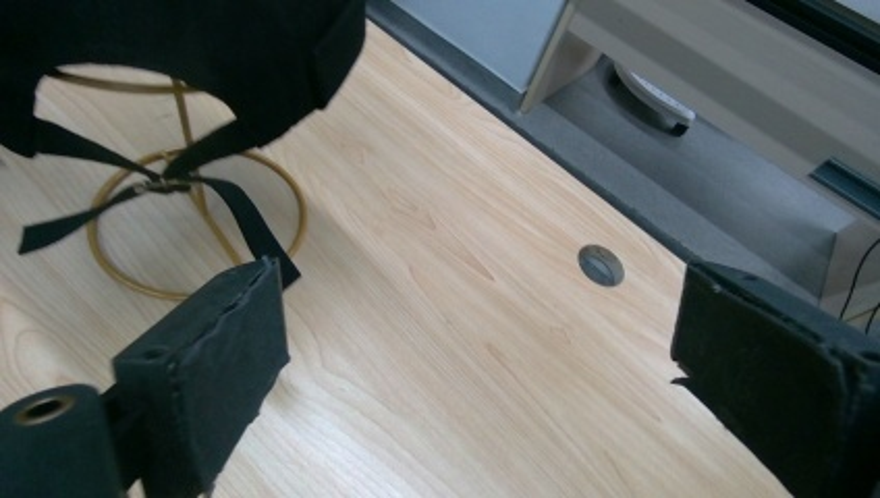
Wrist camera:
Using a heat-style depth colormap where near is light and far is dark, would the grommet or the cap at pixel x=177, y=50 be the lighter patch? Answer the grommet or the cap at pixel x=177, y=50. The cap
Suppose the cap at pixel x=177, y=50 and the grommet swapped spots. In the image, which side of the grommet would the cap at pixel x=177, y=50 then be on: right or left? Right
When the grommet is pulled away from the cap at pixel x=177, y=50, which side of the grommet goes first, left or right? Right
